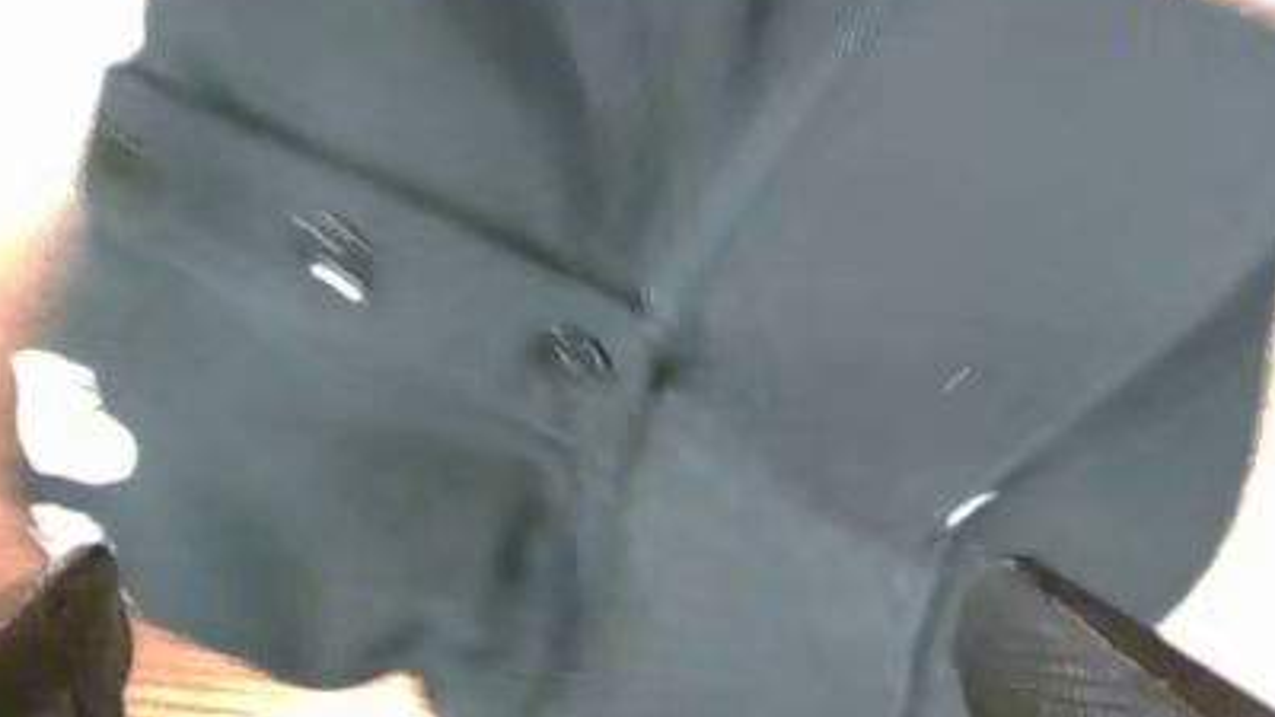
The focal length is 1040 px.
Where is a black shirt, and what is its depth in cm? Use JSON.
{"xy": [642, 195], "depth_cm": 20.2}
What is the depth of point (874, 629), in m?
0.203
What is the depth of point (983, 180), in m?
0.183
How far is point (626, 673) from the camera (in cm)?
21.6
